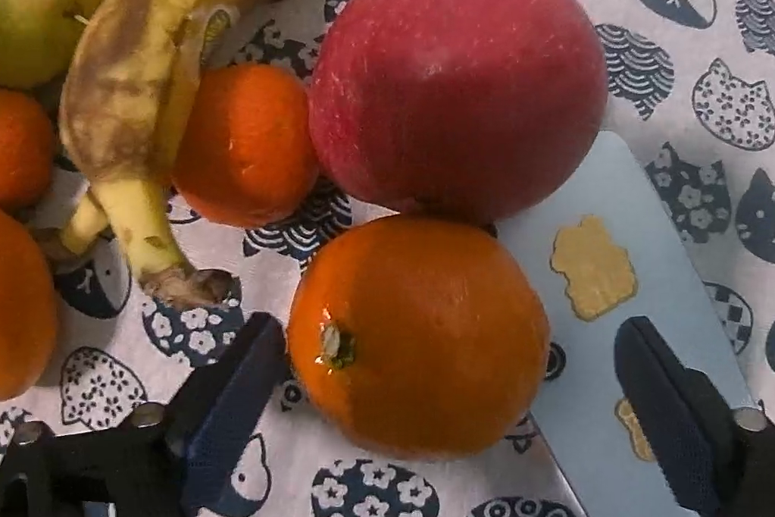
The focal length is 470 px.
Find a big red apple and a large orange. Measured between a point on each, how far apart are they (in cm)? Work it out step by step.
Big red apple: pixel (460, 87), depth ≈ 8.8 cm
Large orange: pixel (419, 337), depth ≈ 8.9 cm
Difference in the image plane ≈ 4.9 cm
Depth difference = 8.9 − 8.8 = 0.1 cm
Straight-line distance = √(difference in the image plane² + depth difference²) = √(4.9² + 0.1²) = 4.9 cm
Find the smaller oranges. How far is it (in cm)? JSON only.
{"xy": [245, 144], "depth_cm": 10.9}
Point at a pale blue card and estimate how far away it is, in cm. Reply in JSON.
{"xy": [670, 302], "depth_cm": 14.2}
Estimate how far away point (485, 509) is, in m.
0.131
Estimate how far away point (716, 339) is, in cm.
14.0
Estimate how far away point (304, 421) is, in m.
0.131
